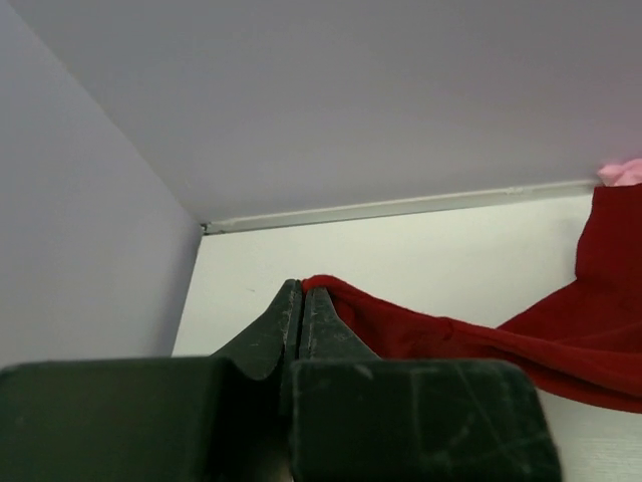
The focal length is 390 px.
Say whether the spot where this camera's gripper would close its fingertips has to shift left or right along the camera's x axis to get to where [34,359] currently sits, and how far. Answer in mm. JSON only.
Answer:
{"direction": "left", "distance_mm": 338}

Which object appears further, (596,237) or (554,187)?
(554,187)

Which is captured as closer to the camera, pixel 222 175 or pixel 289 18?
pixel 289 18

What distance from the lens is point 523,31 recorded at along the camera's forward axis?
468 mm

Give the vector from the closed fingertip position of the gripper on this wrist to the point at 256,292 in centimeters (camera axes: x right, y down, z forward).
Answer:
(-11.3, 6.4, 54.1)

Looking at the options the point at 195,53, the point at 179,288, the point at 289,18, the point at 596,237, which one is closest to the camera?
the point at 289,18

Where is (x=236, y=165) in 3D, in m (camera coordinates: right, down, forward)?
(-0.153, -0.143, 0.687)

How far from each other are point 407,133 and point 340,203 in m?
0.201

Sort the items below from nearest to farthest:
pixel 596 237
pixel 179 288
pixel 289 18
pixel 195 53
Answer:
1. pixel 289 18
2. pixel 195 53
3. pixel 596 237
4. pixel 179 288

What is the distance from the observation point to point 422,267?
64.2 centimetres

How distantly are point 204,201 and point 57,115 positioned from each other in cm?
29.7

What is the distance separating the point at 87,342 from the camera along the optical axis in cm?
53.9

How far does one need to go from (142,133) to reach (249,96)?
0.659 feet

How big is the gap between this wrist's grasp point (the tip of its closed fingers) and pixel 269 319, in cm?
4.7

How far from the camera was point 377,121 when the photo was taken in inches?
23.31

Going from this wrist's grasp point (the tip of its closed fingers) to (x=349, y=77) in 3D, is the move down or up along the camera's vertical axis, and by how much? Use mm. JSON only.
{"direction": "up", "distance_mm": 246}

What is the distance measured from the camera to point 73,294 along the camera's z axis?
52.1 centimetres

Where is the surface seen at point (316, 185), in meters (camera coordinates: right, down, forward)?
(-0.013, -0.112, 0.719)

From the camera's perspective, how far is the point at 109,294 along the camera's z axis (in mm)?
584

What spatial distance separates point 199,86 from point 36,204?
0.856 feet

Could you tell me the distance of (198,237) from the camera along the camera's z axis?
821 mm

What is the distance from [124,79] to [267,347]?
59.8 cm

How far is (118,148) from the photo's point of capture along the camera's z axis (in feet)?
2.051

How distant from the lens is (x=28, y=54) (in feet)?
1.587

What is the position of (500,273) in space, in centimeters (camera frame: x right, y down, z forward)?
(27.2, 4.1, 60.3)

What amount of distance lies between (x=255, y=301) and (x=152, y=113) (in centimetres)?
34.2

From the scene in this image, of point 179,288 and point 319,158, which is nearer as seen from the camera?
point 319,158
